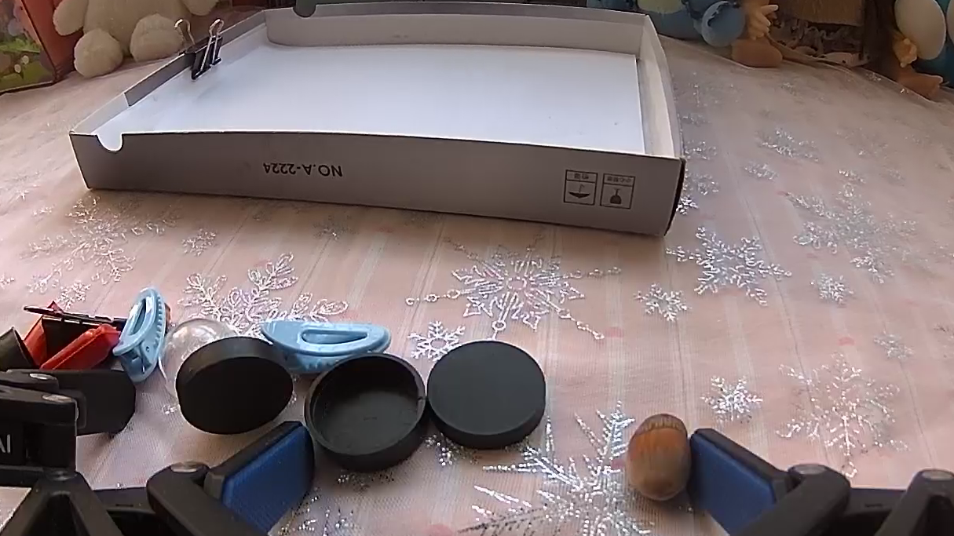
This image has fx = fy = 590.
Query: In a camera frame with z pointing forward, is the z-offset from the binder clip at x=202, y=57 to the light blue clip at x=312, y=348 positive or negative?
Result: negative
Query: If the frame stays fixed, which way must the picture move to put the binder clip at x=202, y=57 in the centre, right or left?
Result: right
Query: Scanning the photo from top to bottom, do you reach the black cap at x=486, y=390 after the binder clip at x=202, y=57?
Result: yes
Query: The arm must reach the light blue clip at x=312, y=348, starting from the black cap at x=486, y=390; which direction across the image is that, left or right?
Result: left
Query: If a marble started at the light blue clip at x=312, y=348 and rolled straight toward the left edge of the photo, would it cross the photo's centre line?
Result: no
